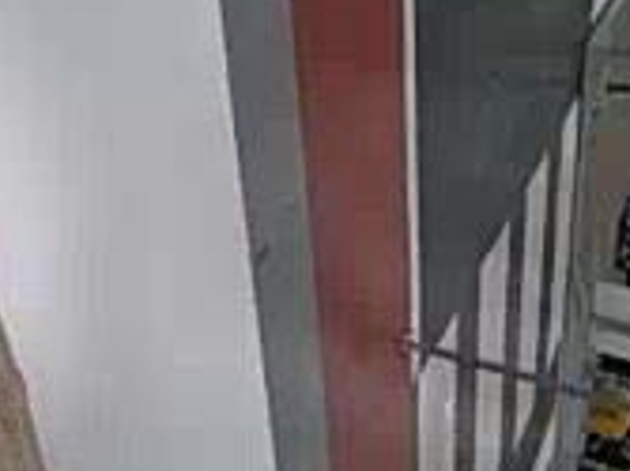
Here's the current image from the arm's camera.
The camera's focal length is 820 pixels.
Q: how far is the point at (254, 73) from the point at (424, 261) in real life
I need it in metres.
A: 1.846 metres
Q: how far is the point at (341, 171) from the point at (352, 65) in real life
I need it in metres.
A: 0.352 metres
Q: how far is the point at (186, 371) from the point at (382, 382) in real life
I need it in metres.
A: 3.151 metres
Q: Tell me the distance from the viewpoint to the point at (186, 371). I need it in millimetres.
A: 509 millimetres
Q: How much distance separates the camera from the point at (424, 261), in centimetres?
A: 381.9 centimetres
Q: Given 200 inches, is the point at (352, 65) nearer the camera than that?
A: yep
